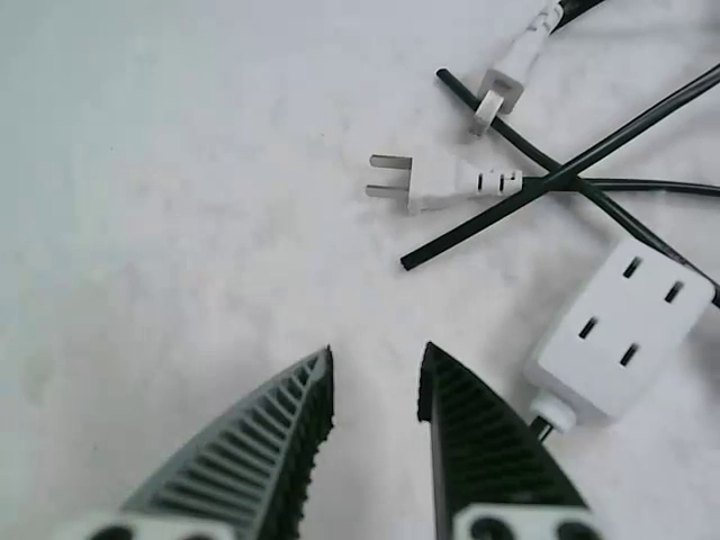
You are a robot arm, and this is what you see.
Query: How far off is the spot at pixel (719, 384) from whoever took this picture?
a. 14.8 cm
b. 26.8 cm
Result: a
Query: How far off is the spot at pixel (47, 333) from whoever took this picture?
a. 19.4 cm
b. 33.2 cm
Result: a
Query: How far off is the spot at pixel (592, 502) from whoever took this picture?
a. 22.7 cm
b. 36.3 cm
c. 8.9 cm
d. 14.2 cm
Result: d
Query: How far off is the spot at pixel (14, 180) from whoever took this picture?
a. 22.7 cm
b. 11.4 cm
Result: a
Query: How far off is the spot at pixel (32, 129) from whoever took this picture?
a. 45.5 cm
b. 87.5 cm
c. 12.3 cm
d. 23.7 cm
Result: d
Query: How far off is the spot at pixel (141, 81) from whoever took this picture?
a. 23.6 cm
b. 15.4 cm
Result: a
